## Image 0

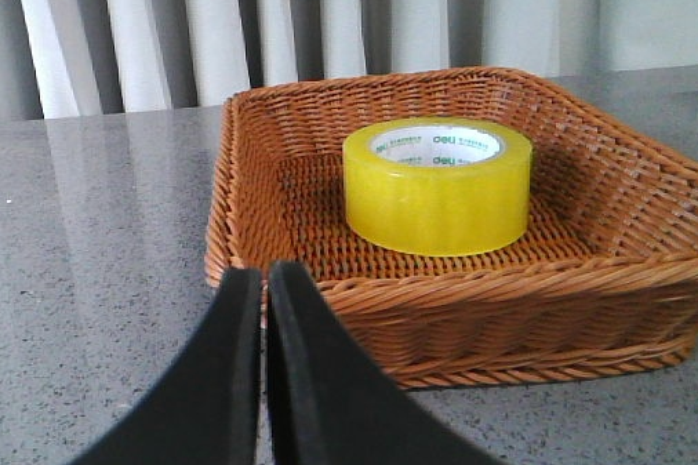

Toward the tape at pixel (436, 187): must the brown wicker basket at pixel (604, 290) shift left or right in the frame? left
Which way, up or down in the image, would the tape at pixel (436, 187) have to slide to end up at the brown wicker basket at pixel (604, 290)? down
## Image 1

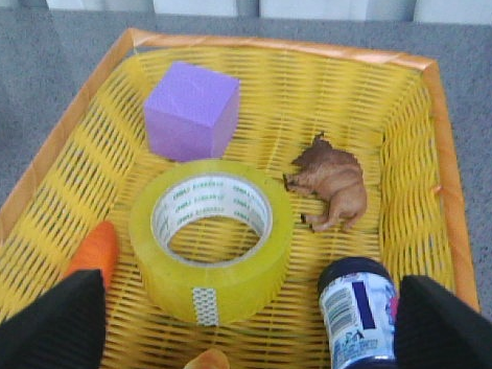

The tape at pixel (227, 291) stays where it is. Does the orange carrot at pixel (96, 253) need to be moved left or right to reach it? right
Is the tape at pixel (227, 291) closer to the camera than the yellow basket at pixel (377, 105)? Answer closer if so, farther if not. closer
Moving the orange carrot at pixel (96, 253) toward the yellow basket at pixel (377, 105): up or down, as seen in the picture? up
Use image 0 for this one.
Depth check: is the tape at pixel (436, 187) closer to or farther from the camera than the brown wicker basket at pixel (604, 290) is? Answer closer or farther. farther
